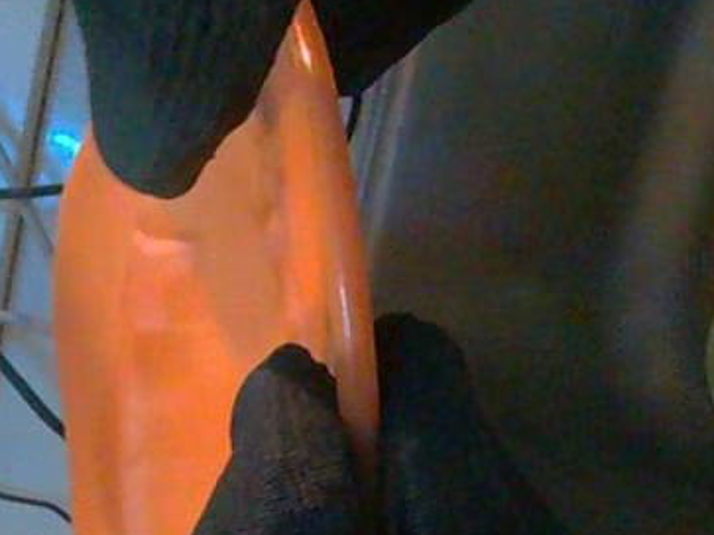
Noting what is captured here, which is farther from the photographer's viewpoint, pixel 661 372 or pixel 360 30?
pixel 661 372

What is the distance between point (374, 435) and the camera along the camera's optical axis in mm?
79

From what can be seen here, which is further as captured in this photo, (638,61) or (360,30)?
(638,61)

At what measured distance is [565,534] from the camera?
2.62 inches

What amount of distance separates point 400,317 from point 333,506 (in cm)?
3.3

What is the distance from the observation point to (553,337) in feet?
1.385

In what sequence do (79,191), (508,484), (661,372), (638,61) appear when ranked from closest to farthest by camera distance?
(508,484)
(79,191)
(661,372)
(638,61)

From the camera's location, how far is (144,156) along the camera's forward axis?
9.6 cm

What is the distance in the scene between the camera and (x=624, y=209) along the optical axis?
1.512ft

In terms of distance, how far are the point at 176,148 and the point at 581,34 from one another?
1.365 feet

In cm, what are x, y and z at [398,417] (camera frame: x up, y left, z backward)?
(-1.5, -0.4, -7.7)

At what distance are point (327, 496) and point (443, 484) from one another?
0.033 feet

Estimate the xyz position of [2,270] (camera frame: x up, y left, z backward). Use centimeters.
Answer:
(-0.2, 22.3, -48.0)

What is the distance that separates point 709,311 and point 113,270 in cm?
31.3

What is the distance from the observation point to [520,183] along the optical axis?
458 mm

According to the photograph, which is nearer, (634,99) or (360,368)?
(360,368)

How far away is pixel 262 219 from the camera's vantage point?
0.147 meters

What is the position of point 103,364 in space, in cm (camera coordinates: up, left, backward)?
(-3.0, 7.7, -23.1)

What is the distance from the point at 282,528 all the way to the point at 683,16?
0.476 metres

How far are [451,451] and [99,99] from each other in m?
0.057

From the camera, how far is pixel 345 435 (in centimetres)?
7.8

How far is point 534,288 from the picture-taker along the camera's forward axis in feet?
1.448

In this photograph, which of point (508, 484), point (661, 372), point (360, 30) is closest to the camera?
point (508, 484)
